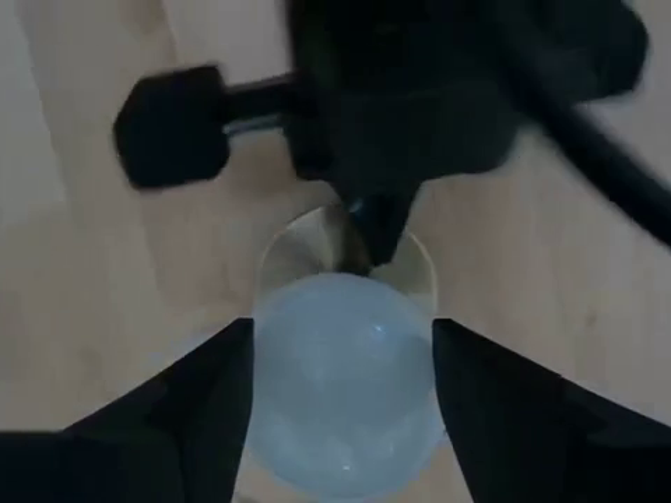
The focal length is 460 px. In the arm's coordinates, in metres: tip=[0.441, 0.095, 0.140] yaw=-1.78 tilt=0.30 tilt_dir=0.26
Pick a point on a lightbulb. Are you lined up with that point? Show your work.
Lightbulb: at (337, 384)
Spot straight below the gripper: (343, 331)
Offset right in the image: about -0.001 m
Offset up in the image: about -0.013 m
Image right, in the arm's axes = (cos(yaw), sin(yaw)) = (cos(-1.78), sin(-1.78)) = (-0.208, -0.978)
Image up, in the arm's axes = (-sin(yaw), cos(yaw)) = (0.978, -0.208)
Move = offset right * image right + offset up * image up = -0.001 * (-0.208, -0.978) + (-0.013) * (0.978, -0.208) = (-0.013, 0.004) m
New position = tip + move = (0.441, 0.095) + (-0.013, 0.004) = (0.428, 0.099) m
Length of the move = sqrt((-0.013)^2 + 0.004^2) = 0.014 m
Lined up (within 0.02 m)? 0.014 < 0.02, so yes
